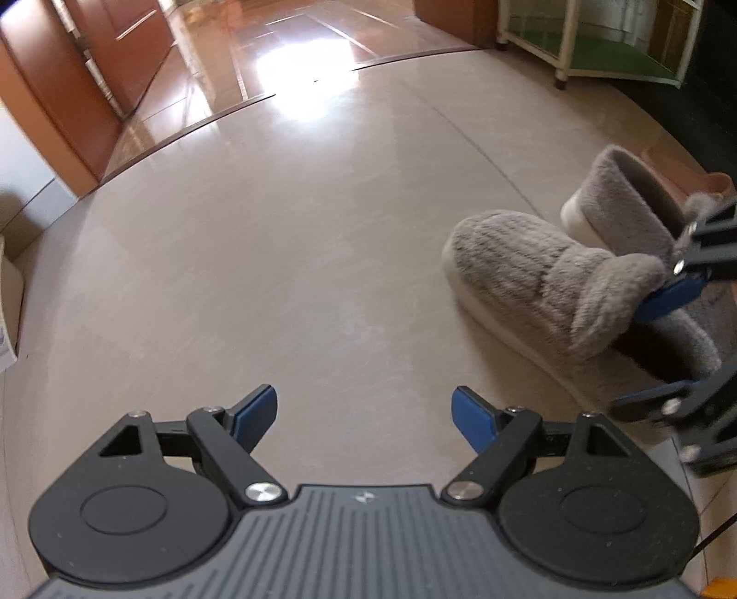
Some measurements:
[request] Is the surface at x=185, y=337 at a shallower depth than the surface at x=605, y=121?
[reply] yes
[request] Depth check: which is nearer the camera, the surface at x=329, y=359 or the green floor near x=579, y=51? Tell me briefly.
[reply] The surface at x=329, y=359.
[request] Nearer to camera: the surface at x=170, y=247, or the surface at x=600, y=243? Tell me briefly.
[reply] The surface at x=600, y=243 is the nearer one.
[request] Measure how far the surface at x=329, y=359 and the surface at x=600, y=243 are from each other. In millimeters, please. A rough figure will do. Tell me briefly.
[reply] About 256 millimetres, straight-line.
[request] What's the camera's distance to the surface at x=282, y=138? In millimeters, please. A rough figure will do. Tell me briefly.
[reply] 394 millimetres from the camera.
